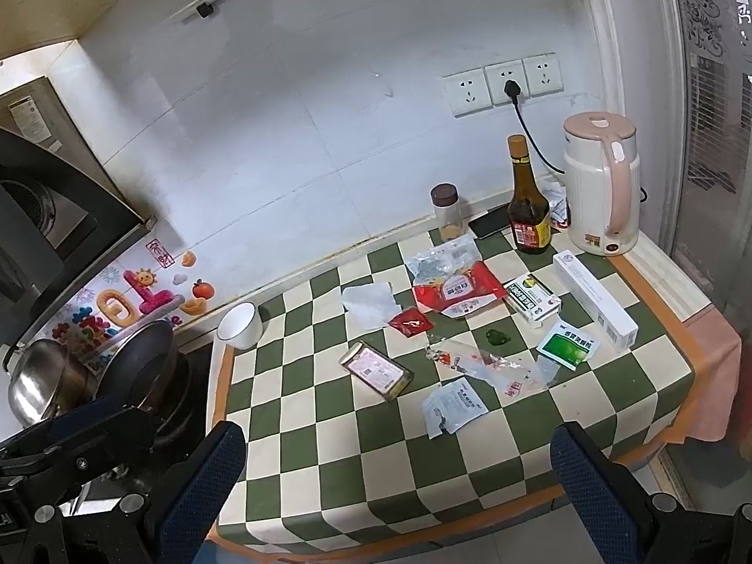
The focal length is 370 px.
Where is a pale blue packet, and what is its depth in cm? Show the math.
Position in the image: (451, 404)
Edges: (425, 422), (475, 392)
Span in the image = √((475 − 425)² + (422 − 392)²) = 58 px
Actual span ≈ 8.5 cm
Depth = focal length × actual span / span in the image = 370 × 8.5 / 58 = 54.2 cm
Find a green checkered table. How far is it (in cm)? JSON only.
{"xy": [342, 462], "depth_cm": 51.0}
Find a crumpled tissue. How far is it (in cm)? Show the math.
Position in the image: (369, 302)
Edges: (346, 311), (395, 302)
Span in the image = √((395 − 346)² + (311 − 302)²) = 50 px
Actual span ≈ 10.0 cm
Depth = focal length × actual span / span in the image = 370 × 10.0 / 50 = 74.0 cm
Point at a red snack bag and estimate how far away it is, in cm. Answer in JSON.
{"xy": [454, 288], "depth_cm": 65.1}
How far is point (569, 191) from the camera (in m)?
0.57
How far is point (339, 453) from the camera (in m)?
0.53
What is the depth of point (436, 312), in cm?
64.1
